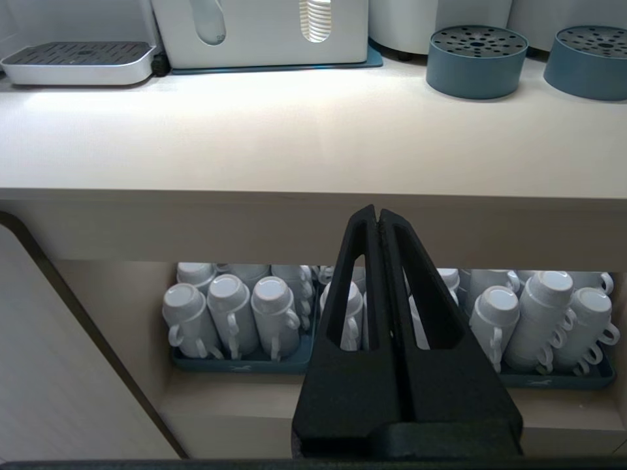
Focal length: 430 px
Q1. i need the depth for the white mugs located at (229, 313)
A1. It's about 0.735 m away.

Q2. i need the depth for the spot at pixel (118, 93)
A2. It's about 0.574 m away.

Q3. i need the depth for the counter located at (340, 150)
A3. It's about 0.438 m away.

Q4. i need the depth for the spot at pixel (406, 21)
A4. It's about 0.574 m away.

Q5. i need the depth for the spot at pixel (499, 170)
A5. It's about 0.396 m away.

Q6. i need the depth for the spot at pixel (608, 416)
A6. It's about 0.702 m away.

